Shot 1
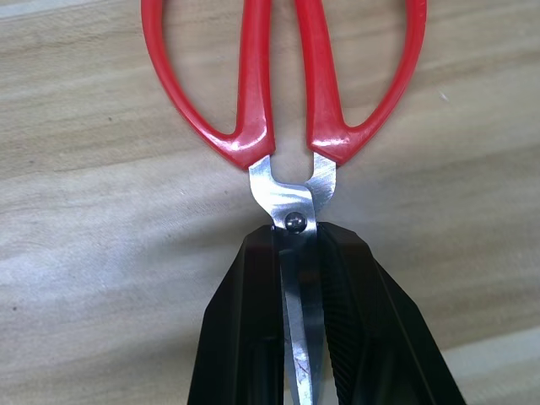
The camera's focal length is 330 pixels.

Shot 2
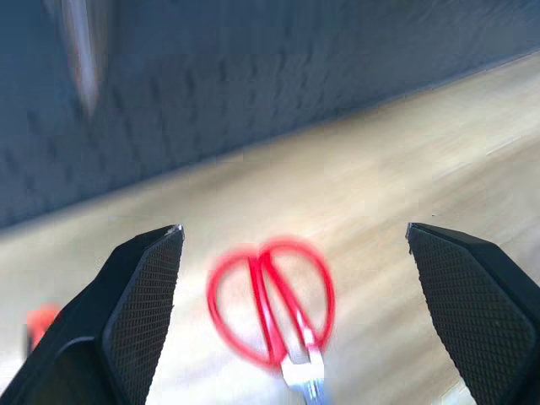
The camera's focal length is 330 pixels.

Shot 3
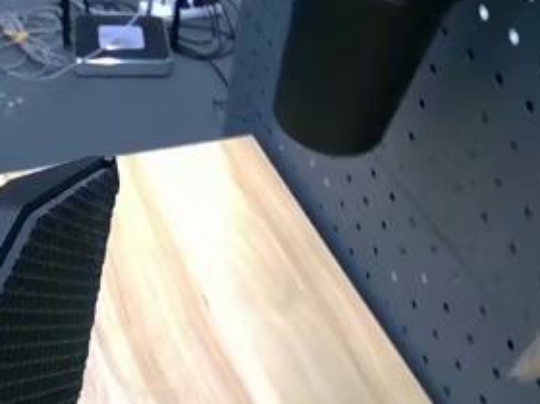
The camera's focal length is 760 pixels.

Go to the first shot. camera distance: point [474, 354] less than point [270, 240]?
no

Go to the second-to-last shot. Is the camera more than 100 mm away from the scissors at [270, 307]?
yes

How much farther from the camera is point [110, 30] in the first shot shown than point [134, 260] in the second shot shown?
28 mm

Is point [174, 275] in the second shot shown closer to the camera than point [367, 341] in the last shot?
yes

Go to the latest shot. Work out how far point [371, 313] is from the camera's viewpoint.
roughly 515 mm

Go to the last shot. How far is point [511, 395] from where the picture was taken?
roughly 396 mm

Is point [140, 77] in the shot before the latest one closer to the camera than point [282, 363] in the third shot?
yes

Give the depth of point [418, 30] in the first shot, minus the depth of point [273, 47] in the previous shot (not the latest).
-129 mm

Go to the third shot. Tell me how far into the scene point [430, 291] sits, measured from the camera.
roughly 447 mm

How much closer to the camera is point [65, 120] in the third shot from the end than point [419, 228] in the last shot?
343 mm

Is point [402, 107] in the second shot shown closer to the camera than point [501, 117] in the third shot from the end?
no

